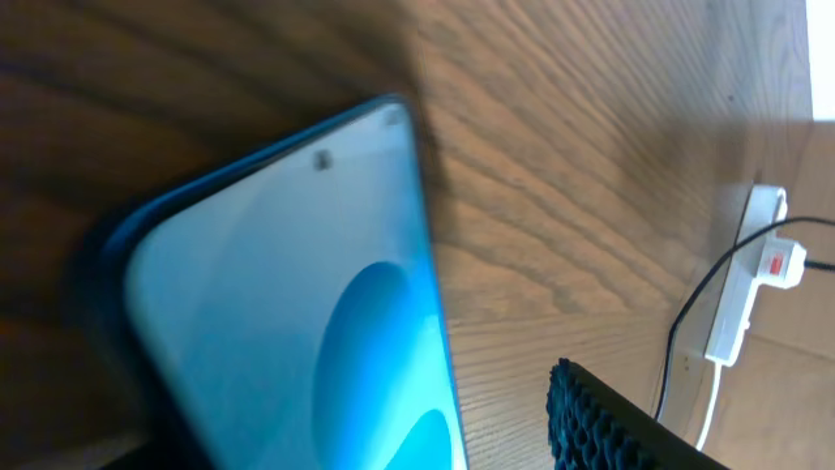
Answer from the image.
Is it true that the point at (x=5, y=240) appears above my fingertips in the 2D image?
Yes.
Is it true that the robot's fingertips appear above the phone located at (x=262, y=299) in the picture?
No.
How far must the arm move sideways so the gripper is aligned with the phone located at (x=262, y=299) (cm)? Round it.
Something like 3cm to the left.
